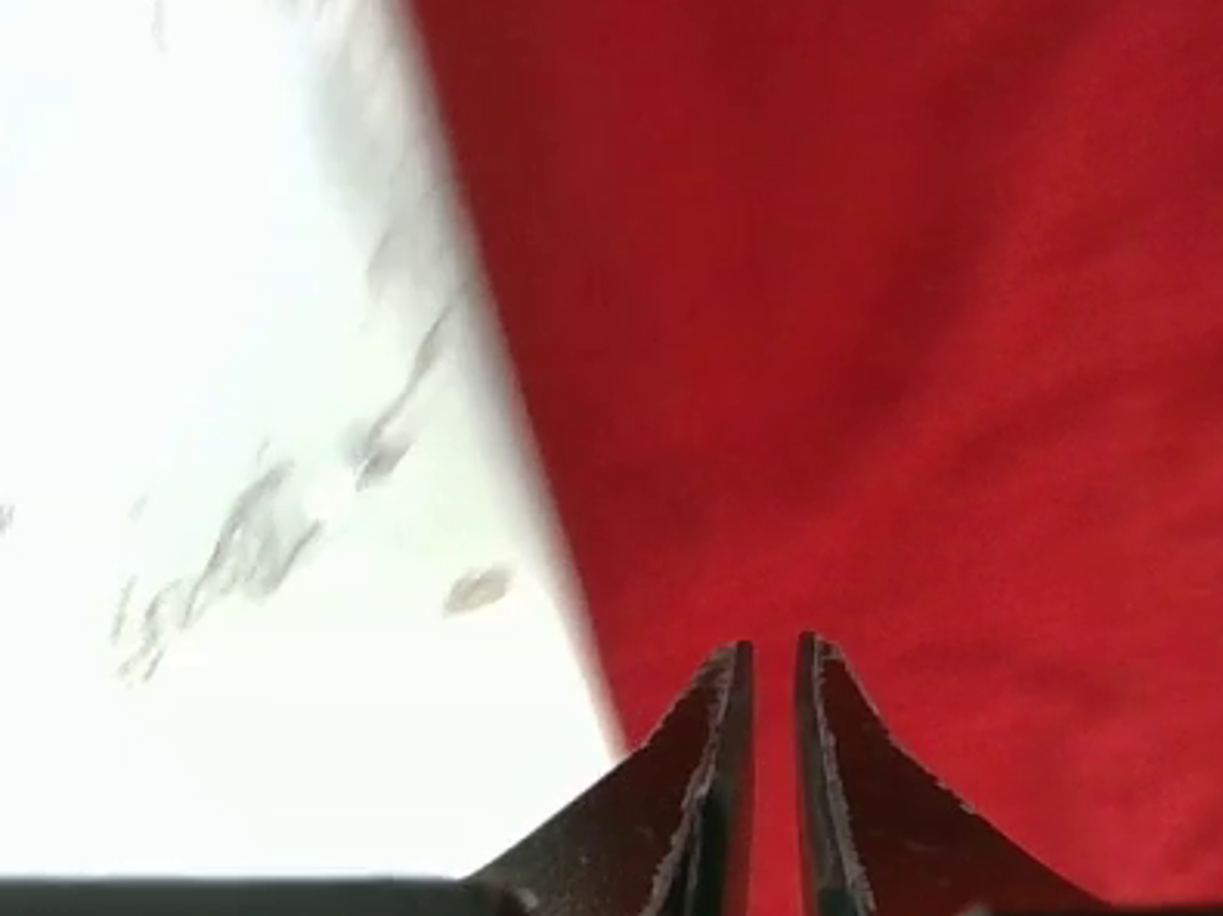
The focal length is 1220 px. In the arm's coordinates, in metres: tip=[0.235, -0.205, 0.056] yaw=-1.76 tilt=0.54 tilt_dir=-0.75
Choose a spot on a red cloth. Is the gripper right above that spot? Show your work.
Red cloth: at (1119, 252)
Where the gripper would land: (691, 542)
Gap right in the picture ≈ 0.063 m
Gap up in the picture ≈ 0.042 m
Picture right, in the arm's axes = (cos(yaw), sin(yaw)) = (cos(-1.76), sin(-1.76)) = (-0.188, -0.982)
Picture up, in the arm's axes = (-sin(yaw), cos(yaw)) = (0.982, -0.188)
Move = gap right · picture right + gap up · picture up = 0.063 · (-0.188, -0.982) + 0.042 · (0.982, -0.188) = (0.029, -0.070) m
Target = tip + move = (0.235, -0.205) + (0.029, -0.070) = (0.264, -0.275) m
Distance to move = √(0.029² + (-0.070)²) = 0.076 m
Lined up (within 0.02 m)? 0.076 ≥ 0.02, so no
